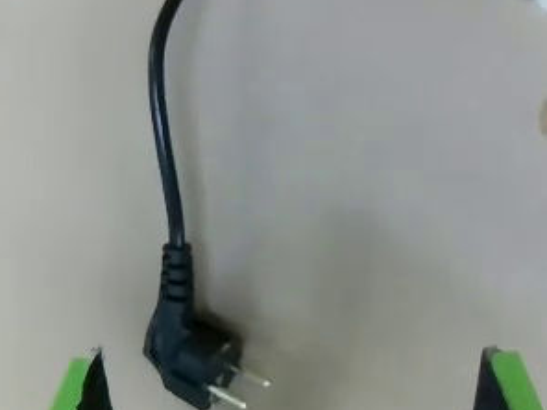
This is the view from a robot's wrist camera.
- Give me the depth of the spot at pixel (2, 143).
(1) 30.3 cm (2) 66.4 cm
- 1
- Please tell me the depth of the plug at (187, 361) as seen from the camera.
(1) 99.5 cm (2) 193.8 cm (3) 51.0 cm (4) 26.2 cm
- 4
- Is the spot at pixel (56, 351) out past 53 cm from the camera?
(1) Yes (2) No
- 2
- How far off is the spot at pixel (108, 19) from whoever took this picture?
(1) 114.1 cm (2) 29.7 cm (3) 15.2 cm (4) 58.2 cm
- 2
